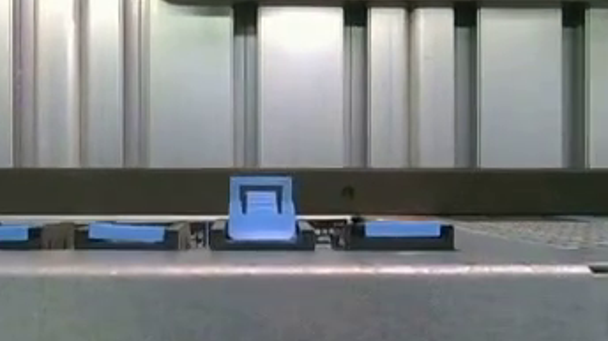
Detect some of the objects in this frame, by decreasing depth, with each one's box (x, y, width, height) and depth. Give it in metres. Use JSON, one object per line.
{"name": "blue plastic latch", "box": [226, 177, 71, 65], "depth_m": 0.115}
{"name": "blue plastic latch", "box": [364, 221, 80, 18], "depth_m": 0.104}
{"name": "blue plastic latch", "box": [87, 223, 79, 21], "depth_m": 0.102}

